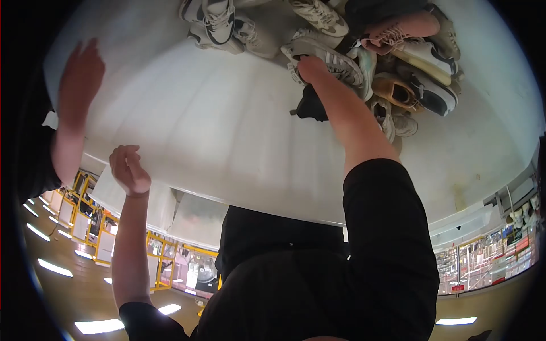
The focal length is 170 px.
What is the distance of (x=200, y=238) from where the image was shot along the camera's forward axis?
211.6cm

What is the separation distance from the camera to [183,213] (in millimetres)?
2080

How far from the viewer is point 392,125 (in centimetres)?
64.7

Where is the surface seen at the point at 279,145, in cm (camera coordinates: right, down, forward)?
(-1.9, -8.1, 45.4)

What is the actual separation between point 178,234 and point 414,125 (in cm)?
277.7

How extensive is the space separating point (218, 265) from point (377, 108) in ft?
2.86

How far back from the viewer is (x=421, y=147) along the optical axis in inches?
24.49

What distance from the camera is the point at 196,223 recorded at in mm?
2093

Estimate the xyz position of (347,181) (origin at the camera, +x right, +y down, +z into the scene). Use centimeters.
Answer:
(9.6, 0.9, 26.0)

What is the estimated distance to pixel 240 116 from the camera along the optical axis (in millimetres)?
426

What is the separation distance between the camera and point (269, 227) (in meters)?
0.44

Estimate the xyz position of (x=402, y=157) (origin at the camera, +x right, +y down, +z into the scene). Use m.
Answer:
(0.552, -0.088, 0.690)

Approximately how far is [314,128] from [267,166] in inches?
9.41

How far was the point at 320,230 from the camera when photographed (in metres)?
0.44

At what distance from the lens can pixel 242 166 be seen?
1.258 ft
